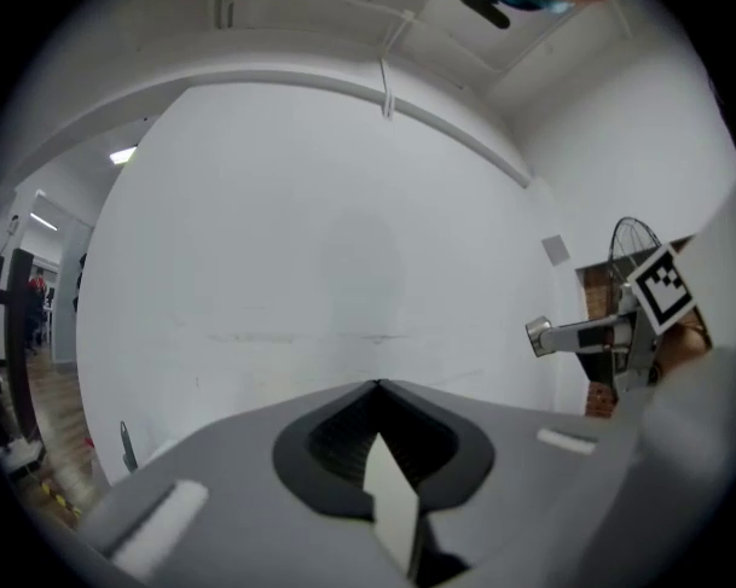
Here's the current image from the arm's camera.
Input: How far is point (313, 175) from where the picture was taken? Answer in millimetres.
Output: approx. 477 millimetres
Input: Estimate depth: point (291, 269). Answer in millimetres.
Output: approx. 418 millimetres
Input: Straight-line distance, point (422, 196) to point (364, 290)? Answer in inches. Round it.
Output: approx. 17 inches
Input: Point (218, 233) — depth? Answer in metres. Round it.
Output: approx. 0.37 metres
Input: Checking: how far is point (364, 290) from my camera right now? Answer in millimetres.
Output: approx. 470 millimetres
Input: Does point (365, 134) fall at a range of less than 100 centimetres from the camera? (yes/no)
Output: yes
